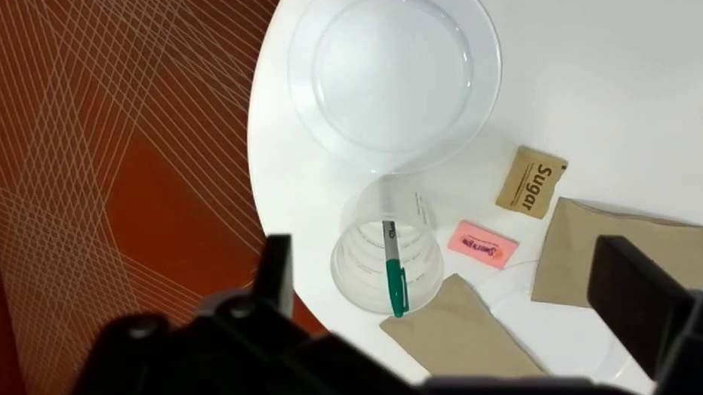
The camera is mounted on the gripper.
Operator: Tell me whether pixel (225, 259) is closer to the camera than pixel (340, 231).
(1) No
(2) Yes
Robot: 1
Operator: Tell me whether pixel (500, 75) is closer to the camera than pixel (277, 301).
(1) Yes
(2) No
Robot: 2
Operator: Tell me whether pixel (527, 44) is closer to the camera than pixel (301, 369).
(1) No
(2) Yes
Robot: 1
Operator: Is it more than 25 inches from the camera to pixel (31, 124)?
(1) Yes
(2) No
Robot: 1
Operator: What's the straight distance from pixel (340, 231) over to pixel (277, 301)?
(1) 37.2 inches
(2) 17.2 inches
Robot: 2
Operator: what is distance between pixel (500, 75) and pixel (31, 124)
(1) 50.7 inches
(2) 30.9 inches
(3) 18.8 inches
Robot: 2
